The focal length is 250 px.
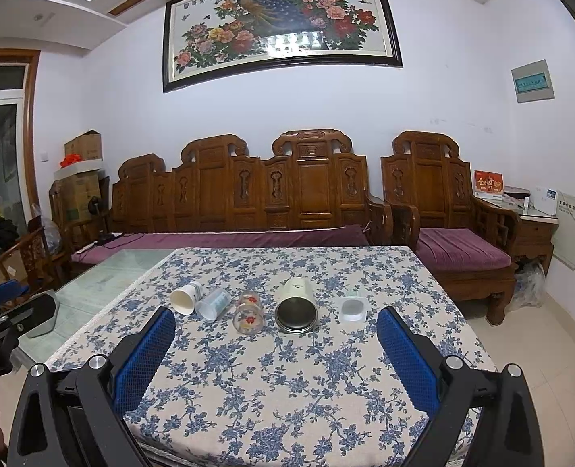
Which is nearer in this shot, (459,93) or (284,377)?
(284,377)

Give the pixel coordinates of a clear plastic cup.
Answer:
(213, 305)

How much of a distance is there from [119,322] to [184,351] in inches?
9.70

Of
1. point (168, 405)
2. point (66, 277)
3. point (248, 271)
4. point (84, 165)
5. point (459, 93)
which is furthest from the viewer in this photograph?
point (84, 165)

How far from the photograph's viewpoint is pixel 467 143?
1.370 m

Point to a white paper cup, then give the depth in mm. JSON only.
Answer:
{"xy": [185, 297], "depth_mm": 568}

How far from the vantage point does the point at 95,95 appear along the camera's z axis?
5.411 feet

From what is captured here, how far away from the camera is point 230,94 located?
1.557m

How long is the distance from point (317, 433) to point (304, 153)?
1.545m

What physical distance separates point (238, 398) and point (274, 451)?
0.120 m

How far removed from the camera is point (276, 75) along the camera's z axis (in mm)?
1481

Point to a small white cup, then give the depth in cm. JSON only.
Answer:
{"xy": [352, 308], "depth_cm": 52.0}

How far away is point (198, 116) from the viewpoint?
5.344ft

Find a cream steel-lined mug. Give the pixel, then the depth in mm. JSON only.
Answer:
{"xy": [297, 305], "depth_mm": 522}

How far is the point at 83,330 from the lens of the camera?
463 mm

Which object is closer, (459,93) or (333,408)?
(333,408)

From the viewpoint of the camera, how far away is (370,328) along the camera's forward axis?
496 millimetres

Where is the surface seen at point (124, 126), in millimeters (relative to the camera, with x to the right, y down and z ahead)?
(-1437, -975, 1717)

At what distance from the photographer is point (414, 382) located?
7.1 centimetres

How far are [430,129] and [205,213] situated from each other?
1.716m

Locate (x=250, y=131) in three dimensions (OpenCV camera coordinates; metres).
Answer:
(-0.250, -0.714, 1.621)
